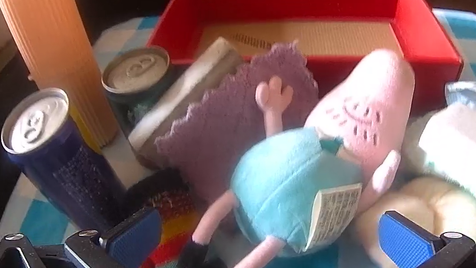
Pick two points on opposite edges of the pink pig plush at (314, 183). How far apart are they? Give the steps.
Physical size ≈ 8.1 cm
Edges: (246, 152), (368, 208)
Apparent size = √((368 - 246)² + (208 - 152)²) = 134 px
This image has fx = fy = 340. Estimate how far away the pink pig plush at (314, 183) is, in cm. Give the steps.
Distance from the camera = focal length · physical size / apparent size = 340 · 8.1 / 134 = 20.6 cm
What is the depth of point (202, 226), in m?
0.184
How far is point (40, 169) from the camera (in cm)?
16.7
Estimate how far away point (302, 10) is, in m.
0.413
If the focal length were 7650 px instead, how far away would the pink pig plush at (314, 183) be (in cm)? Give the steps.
Distance from the camera = focal length · physical size / apparent size = 7650 · 8.1 / 134 = 462.4 cm
